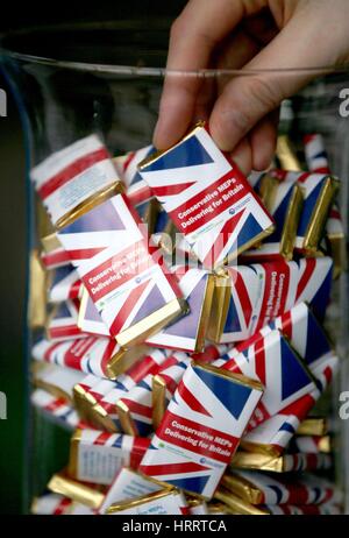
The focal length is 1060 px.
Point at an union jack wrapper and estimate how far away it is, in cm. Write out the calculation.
Position in the image: (130, 283)
Endpoints: (111, 200), (144, 339)
Size in the image = √((144 - 111)² + (339 - 200)²) = 143 px
True size ≈ 5.4 cm
Depth = focal length × true size / size in the image = 1060 × 5.4 / 143 = 40.0 cm
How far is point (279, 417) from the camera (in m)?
0.418
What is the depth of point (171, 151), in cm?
40.8
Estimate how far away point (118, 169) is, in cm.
42.5
